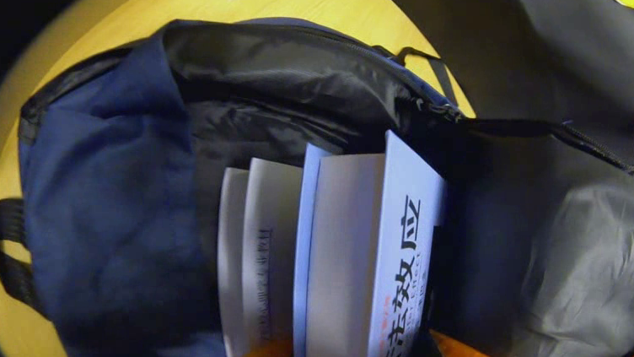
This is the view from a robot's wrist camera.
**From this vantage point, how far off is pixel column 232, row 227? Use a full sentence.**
The camera is separated from pixel column 232, row 227 by 13.4 centimetres.

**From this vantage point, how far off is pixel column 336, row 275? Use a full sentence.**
The camera is separated from pixel column 336, row 275 by 7.4 centimetres.

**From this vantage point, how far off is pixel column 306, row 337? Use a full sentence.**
The camera is separated from pixel column 306, row 337 by 7.7 centimetres.

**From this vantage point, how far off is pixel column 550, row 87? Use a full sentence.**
The camera is separated from pixel column 550, row 87 by 30.6 centimetres.

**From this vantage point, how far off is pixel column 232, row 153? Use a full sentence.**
The camera is separated from pixel column 232, row 153 by 14.7 centimetres.

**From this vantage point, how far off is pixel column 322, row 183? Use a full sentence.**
The camera is separated from pixel column 322, row 183 by 8.2 centimetres.

